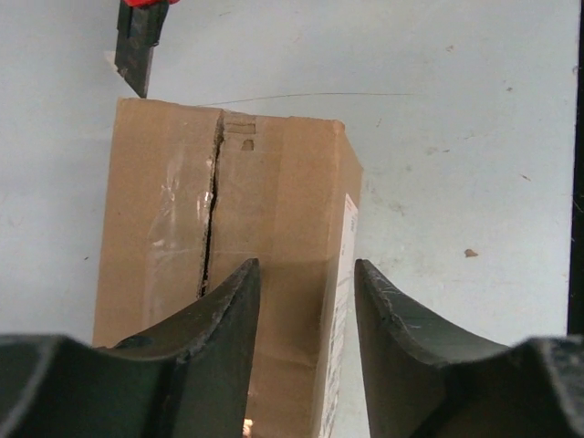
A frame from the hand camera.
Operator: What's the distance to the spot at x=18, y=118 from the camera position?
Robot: 36.0 centimeters
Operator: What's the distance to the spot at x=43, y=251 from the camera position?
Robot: 34.6 centimeters
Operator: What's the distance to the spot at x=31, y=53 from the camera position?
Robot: 35.7 centimeters
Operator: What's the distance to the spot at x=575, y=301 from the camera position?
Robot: 21.8 centimeters
